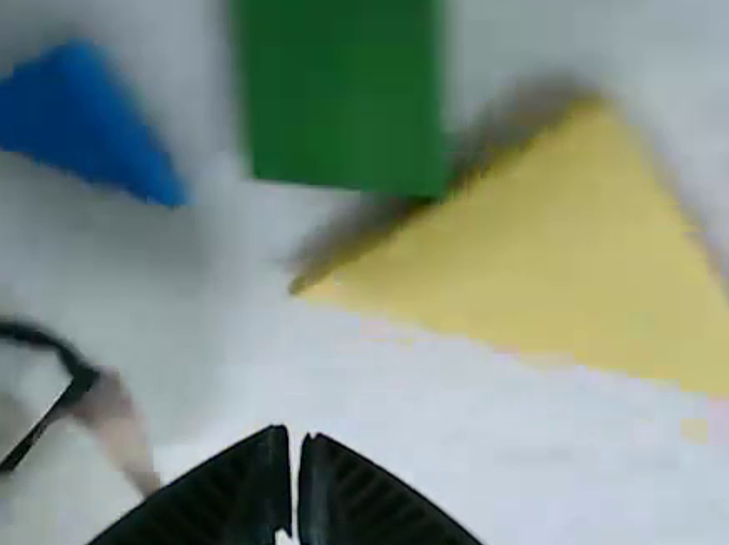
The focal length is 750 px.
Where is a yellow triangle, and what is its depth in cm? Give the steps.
Location: (558, 272)
Endpoints: (538, 355), (599, 108)
Apparent span = √((599 − 538)² + (355 − 108)²) = 254 px
Physical span ≈ 4.7 cm
Depth = focal length × physical span ÷ apparent span = 750 × 4.7 ÷ 254 = 13.9 cm
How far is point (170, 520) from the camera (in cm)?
10.4
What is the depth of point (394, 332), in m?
0.156
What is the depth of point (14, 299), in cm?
16.1
